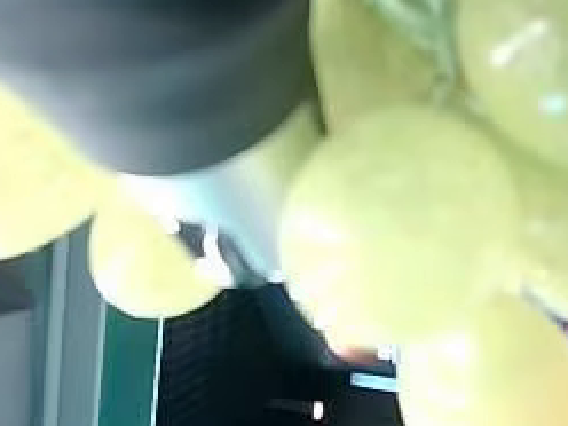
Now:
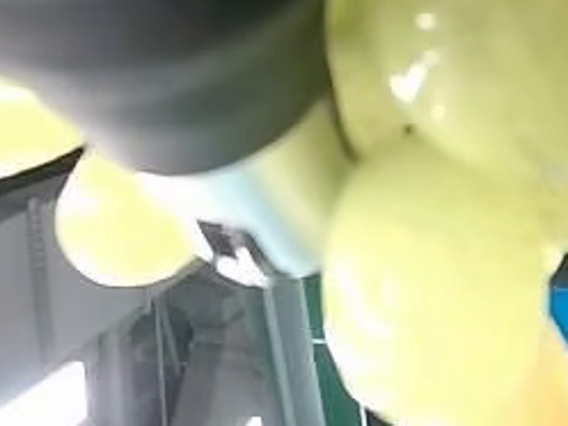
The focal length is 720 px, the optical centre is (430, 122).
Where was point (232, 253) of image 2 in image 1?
on the gripper
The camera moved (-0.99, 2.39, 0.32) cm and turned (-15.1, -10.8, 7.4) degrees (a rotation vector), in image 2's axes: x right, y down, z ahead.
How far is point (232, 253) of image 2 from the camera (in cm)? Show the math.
Match in image 1: it moves with the camera, so can't triangulate
Depth by eye: about 10.4 cm
